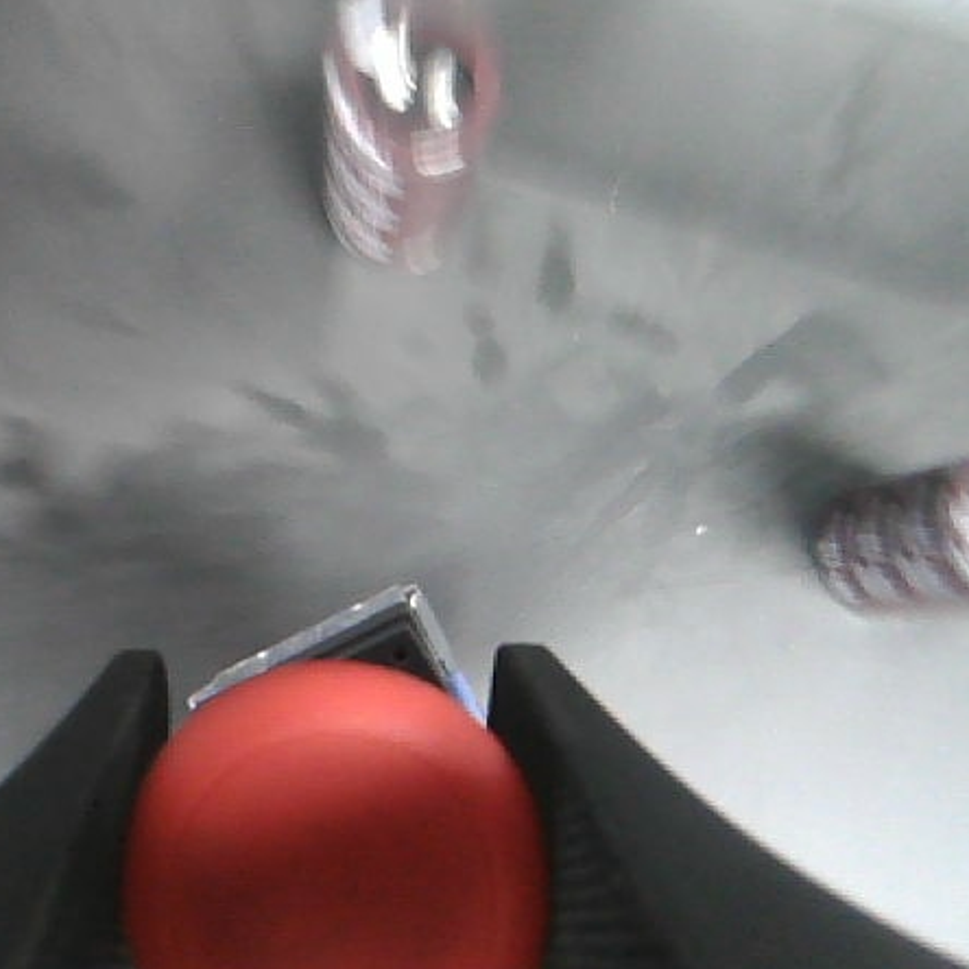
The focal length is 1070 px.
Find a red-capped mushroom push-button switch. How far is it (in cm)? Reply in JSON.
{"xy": [335, 854], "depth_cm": 8.9}
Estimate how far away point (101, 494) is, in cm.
23.8
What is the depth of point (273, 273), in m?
0.252
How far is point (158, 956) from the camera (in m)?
0.089
